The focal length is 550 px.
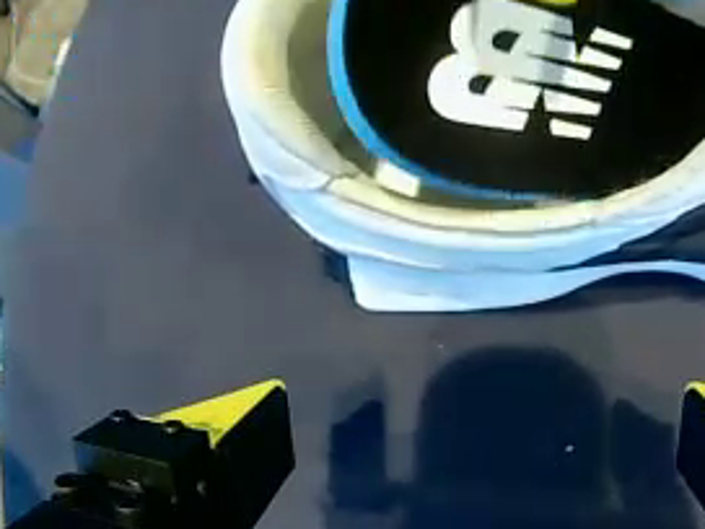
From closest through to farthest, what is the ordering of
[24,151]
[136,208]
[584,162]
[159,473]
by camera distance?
[159,473] < [584,162] < [136,208] < [24,151]

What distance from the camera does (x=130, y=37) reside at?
0.928 ft

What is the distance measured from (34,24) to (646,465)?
2067 millimetres

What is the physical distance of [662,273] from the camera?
177 mm

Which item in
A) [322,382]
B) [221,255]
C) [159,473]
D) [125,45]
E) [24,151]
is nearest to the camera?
[159,473]

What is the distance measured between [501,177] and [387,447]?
0.439 ft

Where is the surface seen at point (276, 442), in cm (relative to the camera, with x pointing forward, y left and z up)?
(11.0, 1.7, -3.7)

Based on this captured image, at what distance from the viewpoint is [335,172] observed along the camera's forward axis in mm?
119

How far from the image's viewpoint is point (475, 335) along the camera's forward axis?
0.196 meters

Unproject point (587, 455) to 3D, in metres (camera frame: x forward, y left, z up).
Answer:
(0.176, -0.080, -0.072)

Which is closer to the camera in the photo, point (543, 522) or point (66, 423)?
point (543, 522)

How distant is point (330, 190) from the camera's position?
0.121 metres

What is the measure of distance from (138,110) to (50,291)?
0.108 m

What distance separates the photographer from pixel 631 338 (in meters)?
0.178

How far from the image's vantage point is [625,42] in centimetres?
9.5

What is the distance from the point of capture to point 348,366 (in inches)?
8.25

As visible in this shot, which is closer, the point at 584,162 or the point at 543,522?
the point at 584,162

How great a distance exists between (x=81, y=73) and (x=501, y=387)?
289 mm

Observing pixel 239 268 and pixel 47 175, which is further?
pixel 47 175

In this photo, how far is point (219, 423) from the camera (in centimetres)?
9.2

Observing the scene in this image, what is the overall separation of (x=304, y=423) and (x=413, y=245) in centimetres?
11.1

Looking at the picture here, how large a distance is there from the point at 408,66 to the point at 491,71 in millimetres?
15

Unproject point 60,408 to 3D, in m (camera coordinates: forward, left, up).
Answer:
(0.253, 0.157, -0.078)
